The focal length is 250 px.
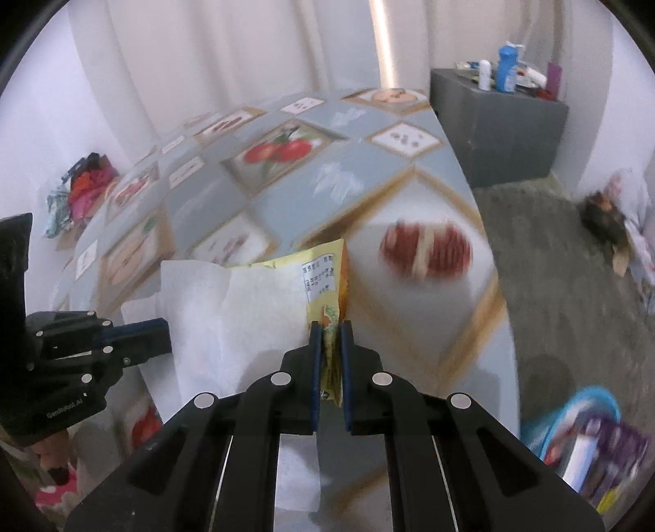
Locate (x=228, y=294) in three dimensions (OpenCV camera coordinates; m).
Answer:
(-0.057, 0.013, 0.132)

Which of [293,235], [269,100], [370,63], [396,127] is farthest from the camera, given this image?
[370,63]

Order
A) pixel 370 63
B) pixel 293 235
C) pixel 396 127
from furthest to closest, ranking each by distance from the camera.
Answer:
pixel 370 63 → pixel 396 127 → pixel 293 235

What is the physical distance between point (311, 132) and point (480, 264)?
0.670 feet

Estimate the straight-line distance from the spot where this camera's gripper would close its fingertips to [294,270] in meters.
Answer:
0.043

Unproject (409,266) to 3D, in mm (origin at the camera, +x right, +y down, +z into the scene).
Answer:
(41, -2, 132)

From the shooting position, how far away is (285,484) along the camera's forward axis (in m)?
0.078

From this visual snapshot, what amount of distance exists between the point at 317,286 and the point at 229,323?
0.051 m

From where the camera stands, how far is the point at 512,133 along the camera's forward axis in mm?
617

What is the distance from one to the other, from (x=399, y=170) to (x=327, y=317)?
12.4 cm

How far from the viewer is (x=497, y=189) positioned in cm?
77.5

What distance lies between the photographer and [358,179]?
0.177 m

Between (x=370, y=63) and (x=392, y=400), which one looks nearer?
(x=392, y=400)

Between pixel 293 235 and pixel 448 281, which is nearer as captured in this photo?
pixel 448 281

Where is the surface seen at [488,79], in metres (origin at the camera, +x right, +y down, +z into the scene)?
(0.463, -0.571, 0.486)

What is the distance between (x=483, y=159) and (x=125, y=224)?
967mm

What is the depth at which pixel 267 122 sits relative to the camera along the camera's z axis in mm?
281

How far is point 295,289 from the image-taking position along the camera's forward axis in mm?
131

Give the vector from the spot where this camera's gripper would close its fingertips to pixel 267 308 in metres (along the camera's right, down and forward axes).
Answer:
(-0.034, -0.017, -0.003)

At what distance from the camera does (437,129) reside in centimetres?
21.3

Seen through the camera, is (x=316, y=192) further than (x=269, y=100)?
No

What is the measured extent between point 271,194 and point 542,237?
866mm

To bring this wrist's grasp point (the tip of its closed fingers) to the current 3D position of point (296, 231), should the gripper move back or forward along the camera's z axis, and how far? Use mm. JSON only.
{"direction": "forward", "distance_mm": 28}

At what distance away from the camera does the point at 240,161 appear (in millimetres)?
230

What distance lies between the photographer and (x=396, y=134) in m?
0.209

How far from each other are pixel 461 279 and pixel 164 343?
0.579 ft

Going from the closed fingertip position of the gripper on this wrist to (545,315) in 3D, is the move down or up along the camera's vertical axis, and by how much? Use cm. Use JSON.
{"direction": "down", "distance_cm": 8.4}
